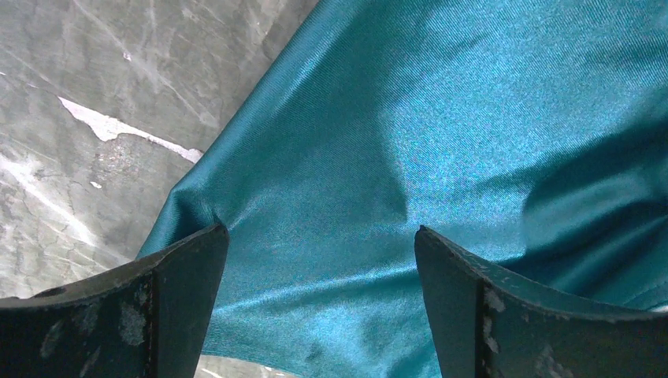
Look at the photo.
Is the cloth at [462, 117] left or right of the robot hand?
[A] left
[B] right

[B] right

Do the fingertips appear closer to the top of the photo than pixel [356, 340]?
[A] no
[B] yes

[B] yes

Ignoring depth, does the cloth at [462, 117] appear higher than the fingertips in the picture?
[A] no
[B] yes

[B] yes

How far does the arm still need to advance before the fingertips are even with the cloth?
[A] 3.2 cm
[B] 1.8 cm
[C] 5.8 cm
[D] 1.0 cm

[A] 3.2 cm

